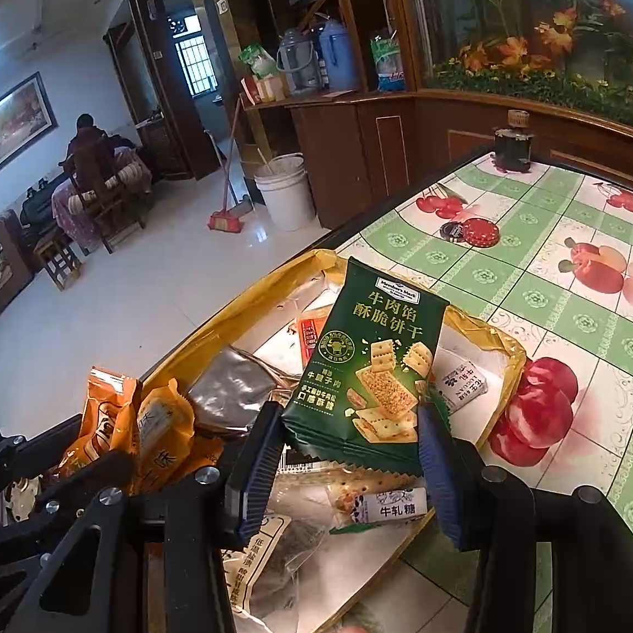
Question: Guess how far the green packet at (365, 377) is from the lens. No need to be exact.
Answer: About 12 centimeters.

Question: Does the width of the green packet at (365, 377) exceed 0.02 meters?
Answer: Yes.

